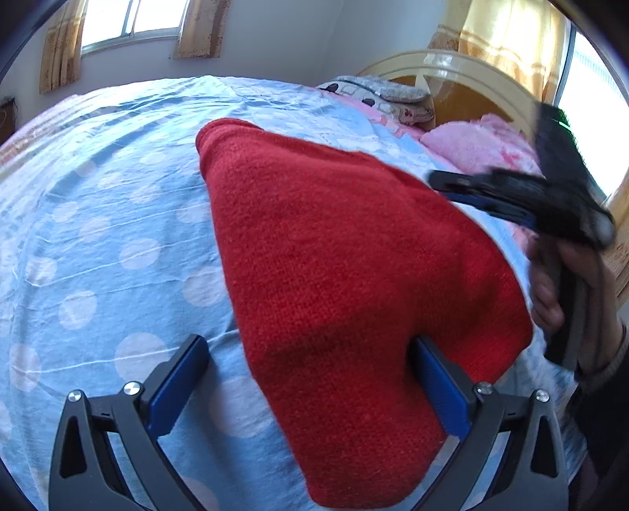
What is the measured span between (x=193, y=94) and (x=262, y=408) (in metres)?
0.69

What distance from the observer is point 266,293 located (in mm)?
88

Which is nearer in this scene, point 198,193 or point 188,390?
point 188,390

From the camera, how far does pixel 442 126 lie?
622 mm

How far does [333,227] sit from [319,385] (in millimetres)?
65

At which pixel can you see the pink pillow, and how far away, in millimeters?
(479,145), 534 millimeters

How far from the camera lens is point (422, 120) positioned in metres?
0.93

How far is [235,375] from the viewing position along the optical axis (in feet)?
0.33

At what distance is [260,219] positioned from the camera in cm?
10.4

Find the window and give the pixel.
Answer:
(130, 19)

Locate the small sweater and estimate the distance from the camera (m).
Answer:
(354, 275), 0.094 m

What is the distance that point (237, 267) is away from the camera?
98 millimetres

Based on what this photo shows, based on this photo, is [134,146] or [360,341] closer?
[360,341]

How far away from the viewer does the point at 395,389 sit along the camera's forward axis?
0.272 ft

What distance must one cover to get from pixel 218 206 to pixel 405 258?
9.8cm

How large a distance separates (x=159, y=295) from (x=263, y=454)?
0.10 m

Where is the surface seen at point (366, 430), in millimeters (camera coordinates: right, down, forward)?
(21, 57, 69)

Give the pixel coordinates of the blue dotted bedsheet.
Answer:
(98, 244)

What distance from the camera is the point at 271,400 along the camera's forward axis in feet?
0.25

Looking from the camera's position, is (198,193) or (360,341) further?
(198,193)

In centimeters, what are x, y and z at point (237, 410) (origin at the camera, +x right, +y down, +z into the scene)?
(-3.1, 6.3, 9.0)
